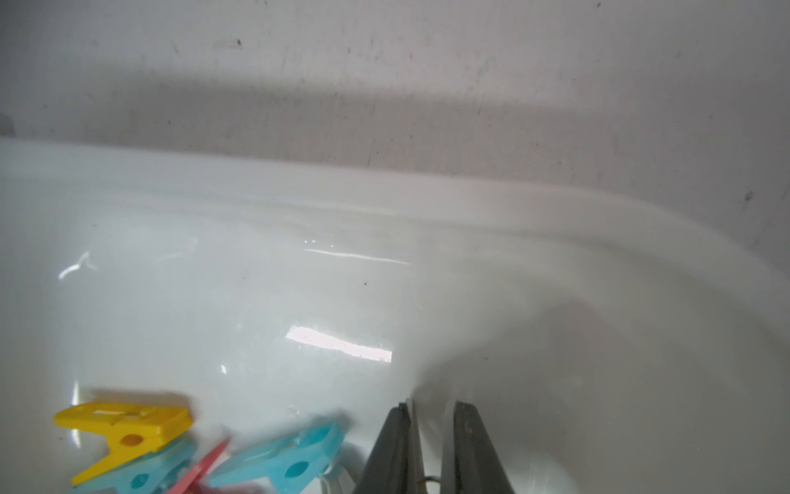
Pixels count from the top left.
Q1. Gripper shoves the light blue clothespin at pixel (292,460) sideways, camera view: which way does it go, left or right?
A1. Left.

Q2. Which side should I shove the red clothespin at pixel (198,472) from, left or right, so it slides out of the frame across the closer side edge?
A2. Right.

